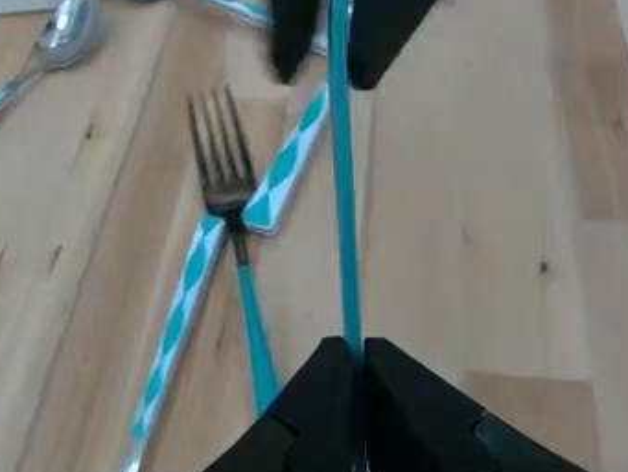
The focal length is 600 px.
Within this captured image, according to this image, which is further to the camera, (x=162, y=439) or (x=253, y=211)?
(x=253, y=211)

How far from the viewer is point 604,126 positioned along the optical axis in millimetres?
291

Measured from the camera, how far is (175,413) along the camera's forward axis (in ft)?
0.729

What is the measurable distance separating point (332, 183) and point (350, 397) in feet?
0.676

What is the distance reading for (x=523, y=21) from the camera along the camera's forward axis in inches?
13.31

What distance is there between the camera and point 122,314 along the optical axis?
24.8 centimetres

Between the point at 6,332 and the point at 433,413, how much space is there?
0.225 metres

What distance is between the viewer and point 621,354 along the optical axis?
0.739 feet

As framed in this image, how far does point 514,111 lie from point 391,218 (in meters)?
0.090

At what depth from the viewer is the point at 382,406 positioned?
3.35 inches

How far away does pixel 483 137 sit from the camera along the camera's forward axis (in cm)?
29.2

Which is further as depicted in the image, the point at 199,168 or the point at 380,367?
the point at 199,168

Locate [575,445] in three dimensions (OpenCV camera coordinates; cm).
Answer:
(9.2, 7.3, 20.7)

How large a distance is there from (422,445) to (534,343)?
17.8cm

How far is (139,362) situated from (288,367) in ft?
0.198

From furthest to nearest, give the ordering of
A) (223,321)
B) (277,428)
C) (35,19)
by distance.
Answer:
(35,19)
(223,321)
(277,428)

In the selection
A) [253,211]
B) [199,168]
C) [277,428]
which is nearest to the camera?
[277,428]

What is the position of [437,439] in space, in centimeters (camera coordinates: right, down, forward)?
(1.4, 2.3, 6.8)

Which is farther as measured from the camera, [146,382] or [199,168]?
[199,168]

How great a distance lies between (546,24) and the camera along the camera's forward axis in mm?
336

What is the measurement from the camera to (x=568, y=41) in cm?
32.7

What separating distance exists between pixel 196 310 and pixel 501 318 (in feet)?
0.403

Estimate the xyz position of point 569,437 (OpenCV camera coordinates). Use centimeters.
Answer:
(9.0, 7.1, 20.9)
